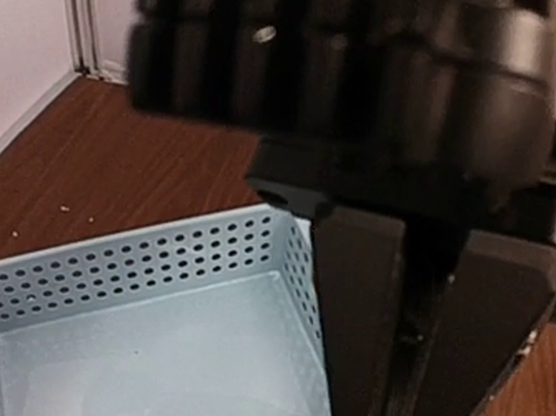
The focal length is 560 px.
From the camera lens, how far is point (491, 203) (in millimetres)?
97

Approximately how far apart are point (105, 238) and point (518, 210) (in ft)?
1.233

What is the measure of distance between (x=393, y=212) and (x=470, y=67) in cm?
7.3

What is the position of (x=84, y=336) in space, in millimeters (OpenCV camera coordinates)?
(-169, 107, 455)

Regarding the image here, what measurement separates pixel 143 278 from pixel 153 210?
0.116 metres

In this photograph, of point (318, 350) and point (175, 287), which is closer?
point (318, 350)

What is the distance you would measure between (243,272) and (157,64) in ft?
1.529

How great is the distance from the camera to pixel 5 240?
1.730ft

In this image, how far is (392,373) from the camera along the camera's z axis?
0.105 metres

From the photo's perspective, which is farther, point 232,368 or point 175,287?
point 175,287

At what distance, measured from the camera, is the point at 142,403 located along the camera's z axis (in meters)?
0.418

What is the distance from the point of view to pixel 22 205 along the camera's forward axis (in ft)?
1.839

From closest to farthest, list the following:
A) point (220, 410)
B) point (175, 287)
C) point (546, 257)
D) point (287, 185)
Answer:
1. point (546, 257)
2. point (287, 185)
3. point (220, 410)
4. point (175, 287)

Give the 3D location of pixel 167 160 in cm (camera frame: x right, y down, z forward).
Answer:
(-12.4, -5.3, 61.9)

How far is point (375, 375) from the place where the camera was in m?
0.104

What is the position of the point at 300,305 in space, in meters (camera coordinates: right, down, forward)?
(0.019, 0.083, 0.475)

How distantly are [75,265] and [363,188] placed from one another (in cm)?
37.1

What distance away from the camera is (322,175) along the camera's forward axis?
11.3cm

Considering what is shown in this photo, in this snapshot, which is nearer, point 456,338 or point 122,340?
point 456,338

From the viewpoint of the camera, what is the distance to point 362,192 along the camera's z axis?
109 mm

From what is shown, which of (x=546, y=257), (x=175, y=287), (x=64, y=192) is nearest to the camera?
(x=546, y=257)

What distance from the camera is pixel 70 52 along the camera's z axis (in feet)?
2.433
